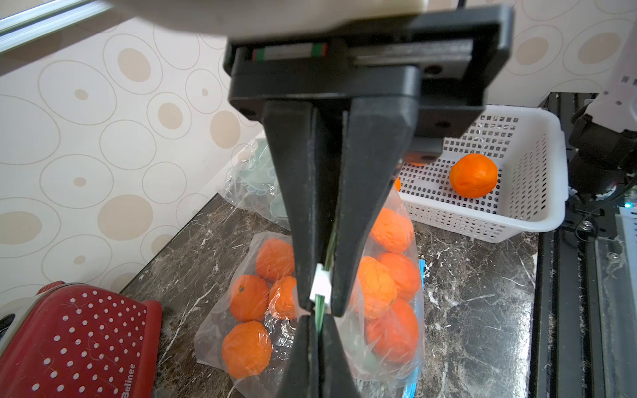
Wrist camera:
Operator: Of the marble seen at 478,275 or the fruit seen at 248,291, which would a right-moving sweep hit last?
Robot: The marble.
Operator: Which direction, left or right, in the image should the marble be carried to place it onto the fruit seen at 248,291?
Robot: Left.
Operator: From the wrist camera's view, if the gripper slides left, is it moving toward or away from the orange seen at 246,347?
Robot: Toward.
